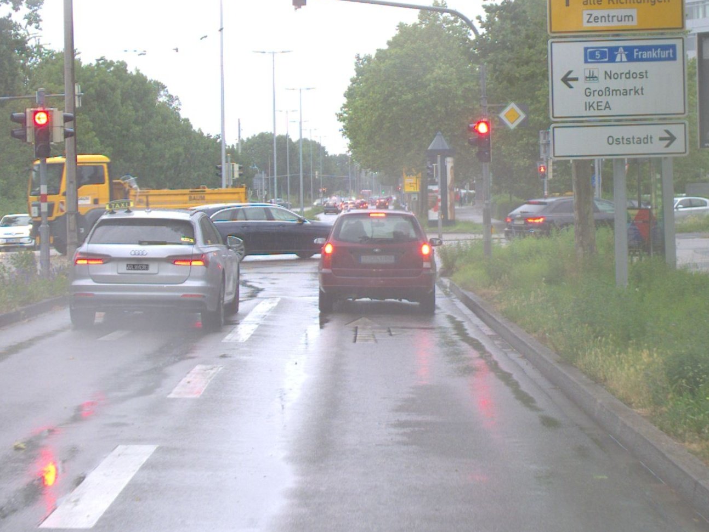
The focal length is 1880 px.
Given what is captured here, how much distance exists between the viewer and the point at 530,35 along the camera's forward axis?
31085mm

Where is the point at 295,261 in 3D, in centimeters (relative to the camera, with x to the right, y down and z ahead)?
(-85, -6, 2708)

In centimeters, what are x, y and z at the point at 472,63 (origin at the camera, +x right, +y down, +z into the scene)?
(170, -288, 2687)

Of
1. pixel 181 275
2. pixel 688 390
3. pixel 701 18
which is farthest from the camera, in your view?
pixel 701 18

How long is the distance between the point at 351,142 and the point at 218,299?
17.1 ft

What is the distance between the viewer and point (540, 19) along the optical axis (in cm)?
2675

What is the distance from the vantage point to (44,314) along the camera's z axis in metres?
24.9

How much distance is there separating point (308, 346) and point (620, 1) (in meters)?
6.62

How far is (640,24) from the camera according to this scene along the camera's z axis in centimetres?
2661

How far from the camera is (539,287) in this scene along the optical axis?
2727 centimetres

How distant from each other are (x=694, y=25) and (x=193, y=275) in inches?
339

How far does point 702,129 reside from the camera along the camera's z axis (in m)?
26.6

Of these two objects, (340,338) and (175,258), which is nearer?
(175,258)

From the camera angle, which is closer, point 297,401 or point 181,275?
point 181,275

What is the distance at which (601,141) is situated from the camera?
26.7 metres

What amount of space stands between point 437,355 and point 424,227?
71.1 inches

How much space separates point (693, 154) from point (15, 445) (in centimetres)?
1660

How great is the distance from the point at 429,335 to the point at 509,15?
185 inches

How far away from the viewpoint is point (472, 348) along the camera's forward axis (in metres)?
26.9

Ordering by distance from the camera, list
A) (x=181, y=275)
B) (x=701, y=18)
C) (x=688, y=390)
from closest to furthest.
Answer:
(x=688, y=390)
(x=181, y=275)
(x=701, y=18)

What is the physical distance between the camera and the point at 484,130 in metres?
26.9

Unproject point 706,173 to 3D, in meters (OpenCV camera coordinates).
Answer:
(5.00, -1.31, 26.58)
